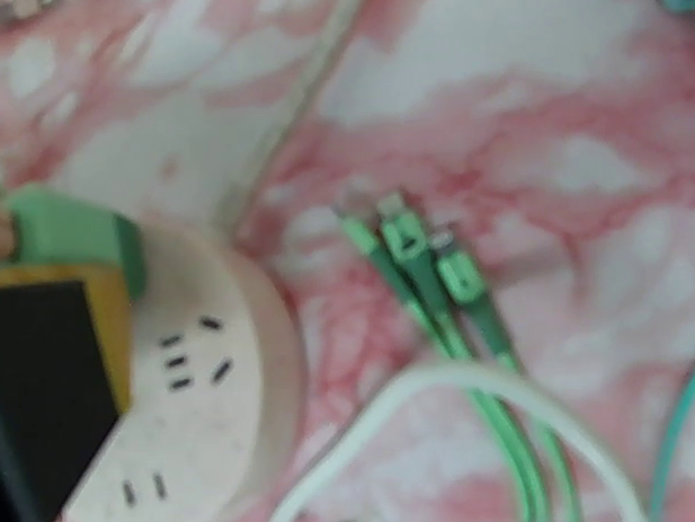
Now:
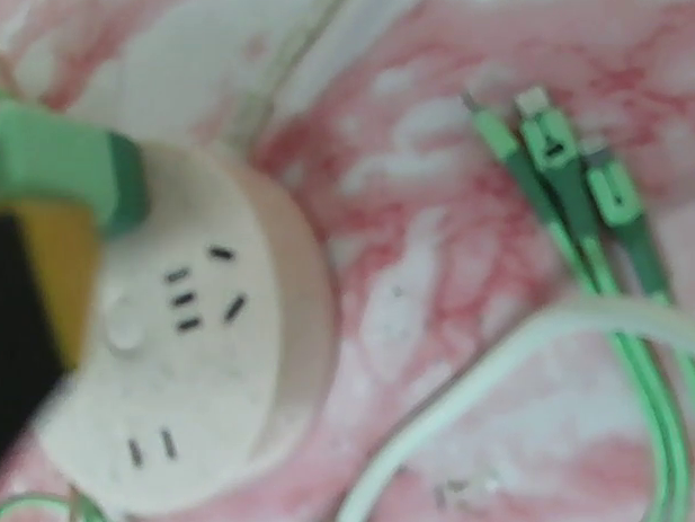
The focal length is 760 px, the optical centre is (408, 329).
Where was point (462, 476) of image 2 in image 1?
[351, 516]
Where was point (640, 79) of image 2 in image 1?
[478, 180]
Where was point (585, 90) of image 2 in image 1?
[433, 193]
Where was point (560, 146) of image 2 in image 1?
[413, 240]
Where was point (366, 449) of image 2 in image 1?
[273, 499]
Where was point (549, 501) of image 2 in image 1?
out of view
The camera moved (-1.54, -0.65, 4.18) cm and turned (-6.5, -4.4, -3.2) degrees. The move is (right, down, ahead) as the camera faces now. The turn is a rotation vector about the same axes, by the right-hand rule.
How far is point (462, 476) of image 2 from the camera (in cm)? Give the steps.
In image 1: (351, 516)
Lens distortion: small
Corrected for the turn = (351, 516) rotated by (6.5, 4.4, 3.2) degrees = (402, 424)
Disparity in x = 402 - 462 = -60 px
Pixels from centre = 402 - 408 = -6 px
Depth = (focal length × move right - pixels from centre × move ahead) / disparity = (760 × (-1.54) - (-6) × 4.18) / (-60) = (-1170.4 - (-25.08)) / (-60) = -1145.32 / (-60) = 19.1 cm
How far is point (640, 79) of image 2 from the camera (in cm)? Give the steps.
In image 1: (478, 180)
Lens distortion: too large to triangulate
Estimated depth ≈ 16.6 cm
